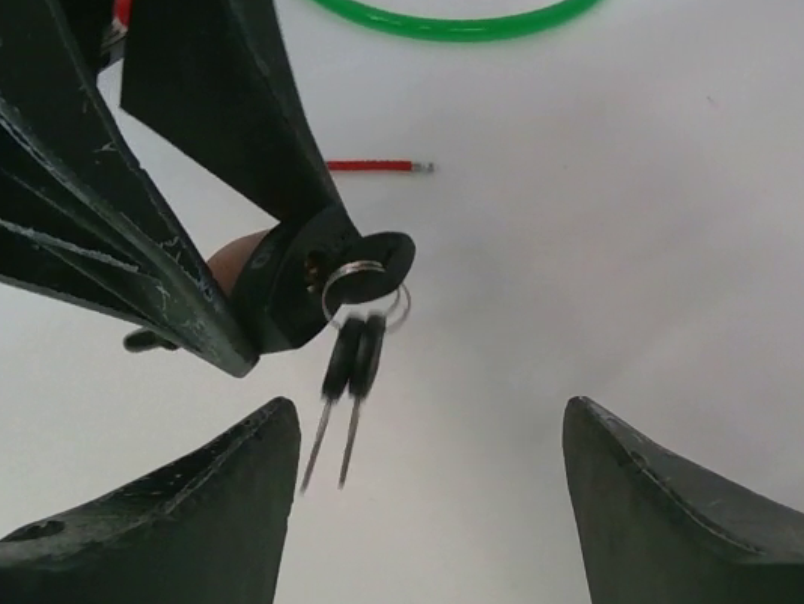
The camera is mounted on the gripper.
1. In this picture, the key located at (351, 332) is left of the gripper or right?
left
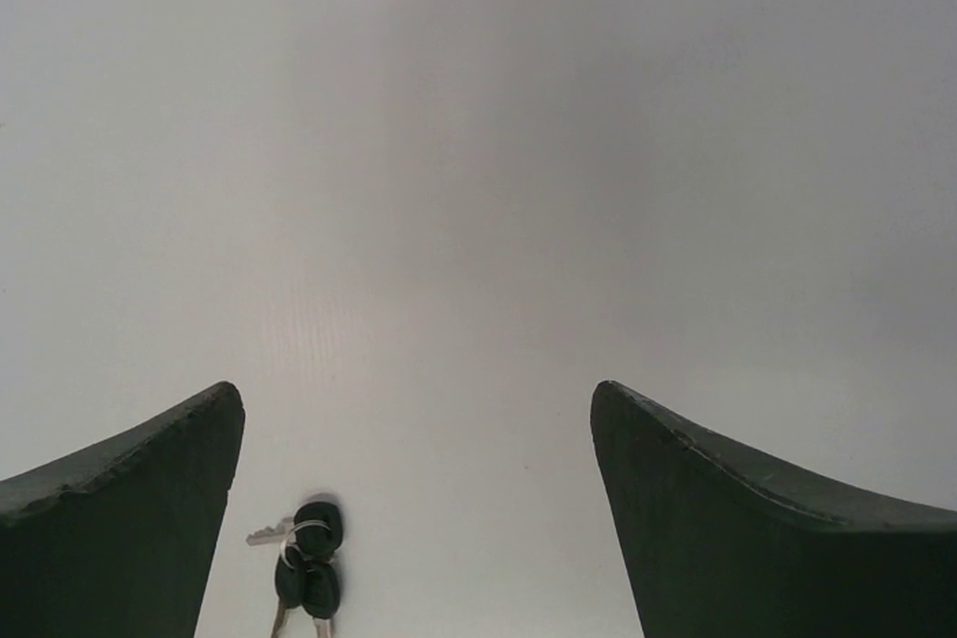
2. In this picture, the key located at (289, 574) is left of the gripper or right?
left
